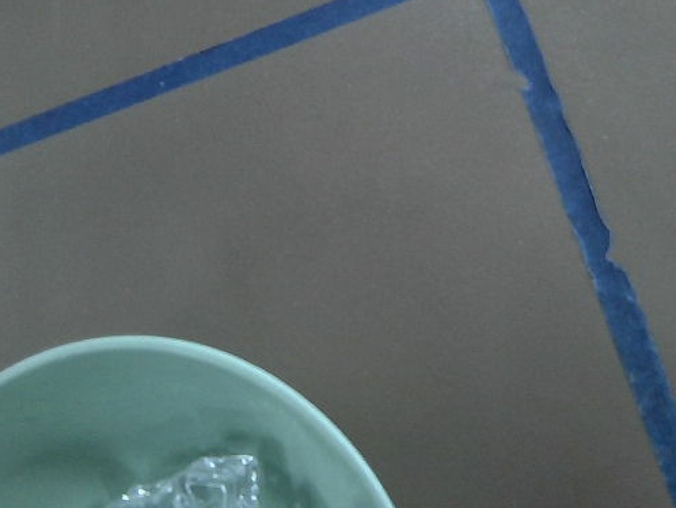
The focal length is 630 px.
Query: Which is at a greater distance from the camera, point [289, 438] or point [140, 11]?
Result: Point [140, 11].
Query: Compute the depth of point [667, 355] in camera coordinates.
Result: 17.1 cm.
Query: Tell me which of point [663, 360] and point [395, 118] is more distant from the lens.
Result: Point [395, 118].
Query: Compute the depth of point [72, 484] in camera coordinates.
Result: 18.2 cm.
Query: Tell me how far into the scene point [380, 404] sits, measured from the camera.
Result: 18.3 cm.
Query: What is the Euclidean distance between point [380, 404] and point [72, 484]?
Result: 9.3 cm.
